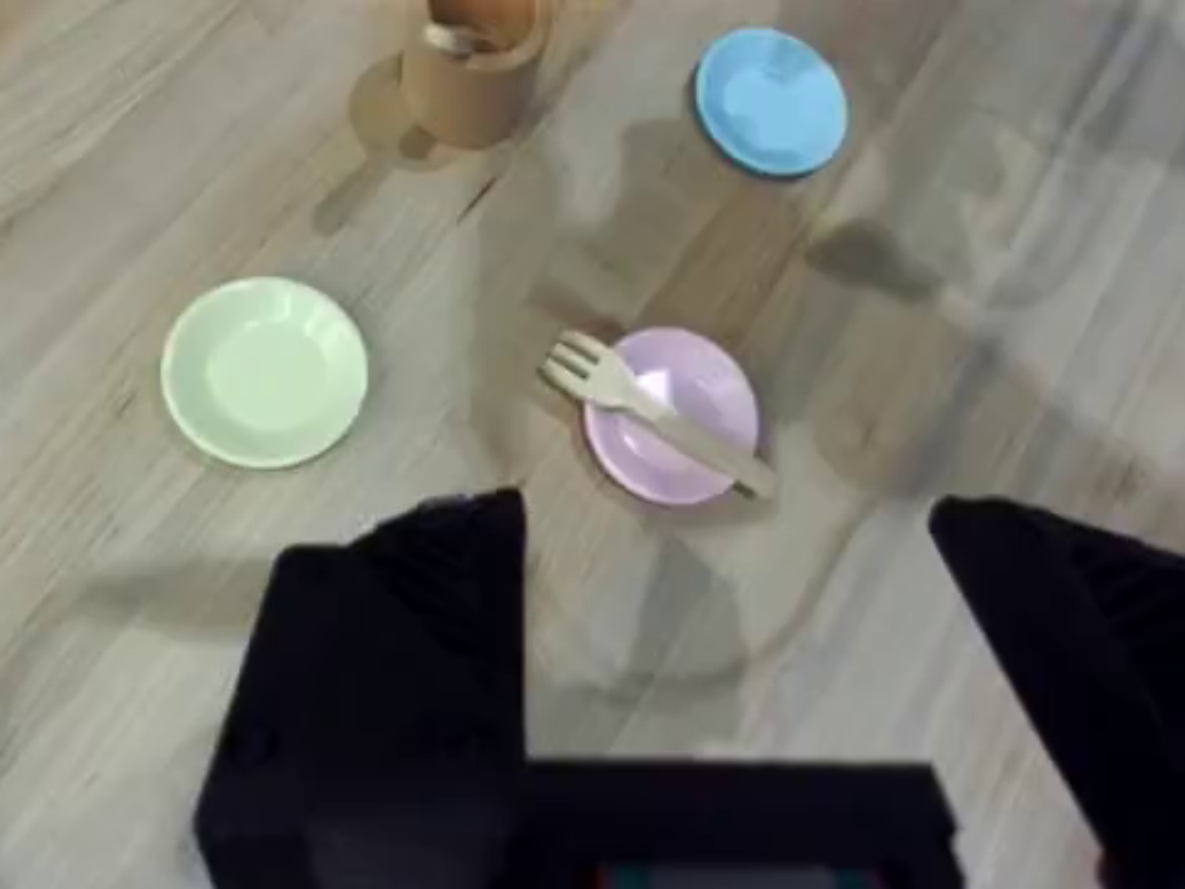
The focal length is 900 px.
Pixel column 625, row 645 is 0cm above the tabletop.
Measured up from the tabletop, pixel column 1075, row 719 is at 28cm.
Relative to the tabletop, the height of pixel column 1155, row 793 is 29cm.
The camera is 37cm above the tabletop.
